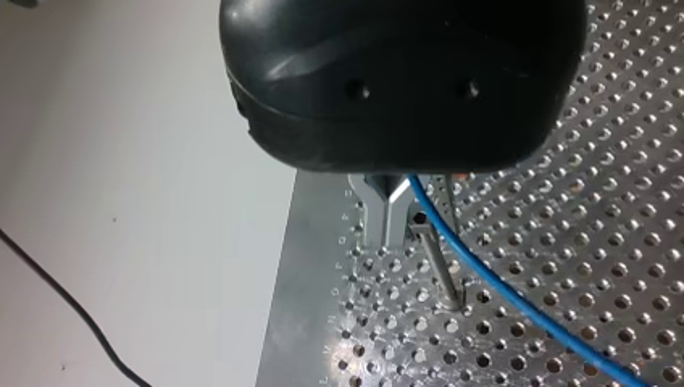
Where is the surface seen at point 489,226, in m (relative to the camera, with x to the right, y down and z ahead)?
(0.099, 0.015, 0.340)

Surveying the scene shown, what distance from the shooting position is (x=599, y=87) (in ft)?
1.195

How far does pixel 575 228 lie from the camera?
32.3 centimetres

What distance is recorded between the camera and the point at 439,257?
26.3 centimetres

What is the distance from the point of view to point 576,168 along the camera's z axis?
0.340 m

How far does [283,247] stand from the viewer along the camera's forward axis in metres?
0.383

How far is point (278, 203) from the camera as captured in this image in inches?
16.69

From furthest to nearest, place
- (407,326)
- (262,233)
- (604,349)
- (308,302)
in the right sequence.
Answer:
(262,233) → (308,302) → (407,326) → (604,349)

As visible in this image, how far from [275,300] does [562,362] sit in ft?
0.644

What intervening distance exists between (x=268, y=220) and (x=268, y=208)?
1.1cm

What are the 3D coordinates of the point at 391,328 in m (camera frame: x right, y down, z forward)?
(0.031, 0.084, 0.333)

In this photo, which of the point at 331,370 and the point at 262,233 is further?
the point at 262,233

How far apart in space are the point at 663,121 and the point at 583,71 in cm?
6.9

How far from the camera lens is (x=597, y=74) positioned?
368mm

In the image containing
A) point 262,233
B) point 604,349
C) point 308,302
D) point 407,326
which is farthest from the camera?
point 262,233

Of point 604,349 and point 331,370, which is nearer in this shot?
point 604,349

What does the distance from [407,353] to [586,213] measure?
0.491ft

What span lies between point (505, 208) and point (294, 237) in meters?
0.159

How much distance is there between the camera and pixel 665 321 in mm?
284

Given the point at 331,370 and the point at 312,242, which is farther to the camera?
the point at 312,242

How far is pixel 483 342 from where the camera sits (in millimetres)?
308

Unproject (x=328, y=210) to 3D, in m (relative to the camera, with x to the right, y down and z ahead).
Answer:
(-0.014, 0.005, 0.387)

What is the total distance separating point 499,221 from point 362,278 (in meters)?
0.104
